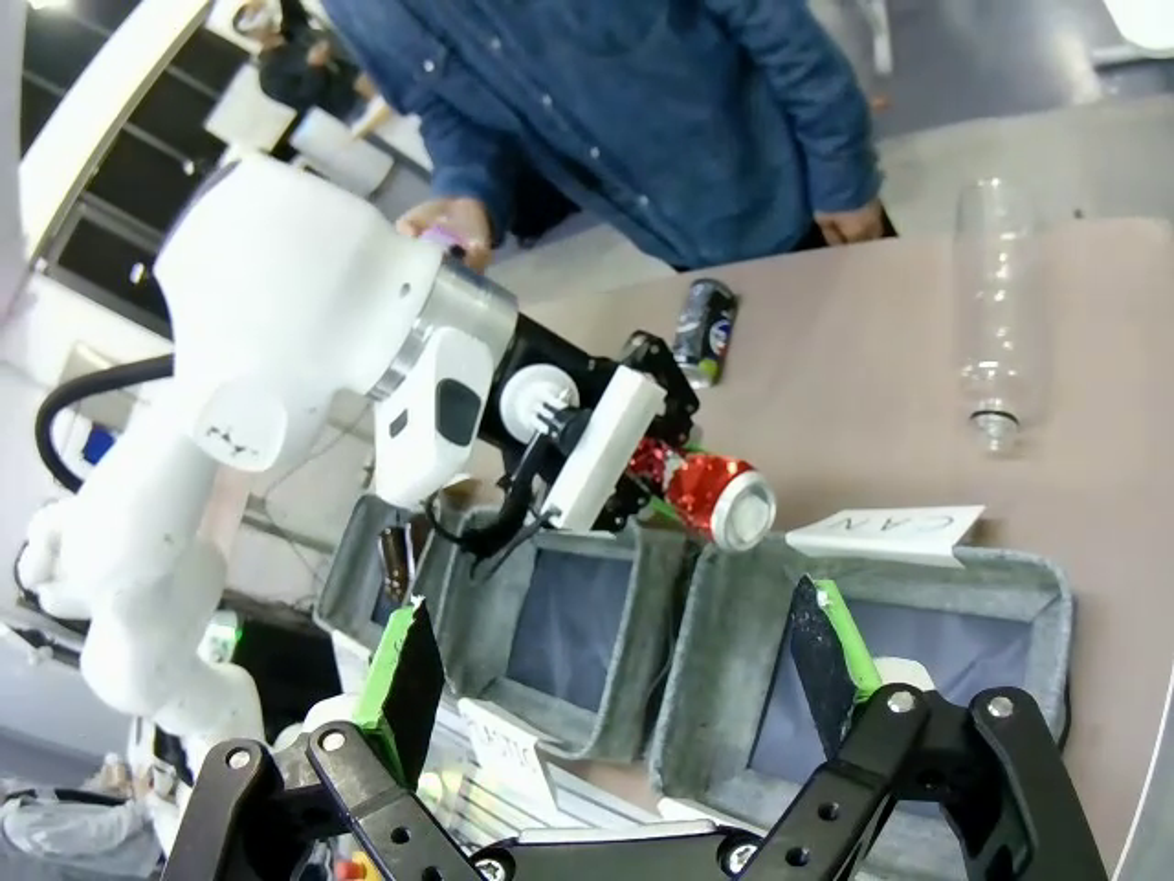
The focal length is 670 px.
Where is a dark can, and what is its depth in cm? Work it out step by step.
Pixel: (710, 303)
Opposite edges: (678, 327), (728, 339)
Span in pixels = √((728 - 678)² + (339 - 327)²) = 51 px
True span ≈ 5.6 cm
Distance = focal length · true span / span in pixels = 670 · 5.6 / 51 = 73.6 cm
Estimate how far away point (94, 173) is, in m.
4.482
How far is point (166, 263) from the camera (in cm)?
28.3
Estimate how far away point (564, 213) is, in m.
2.952
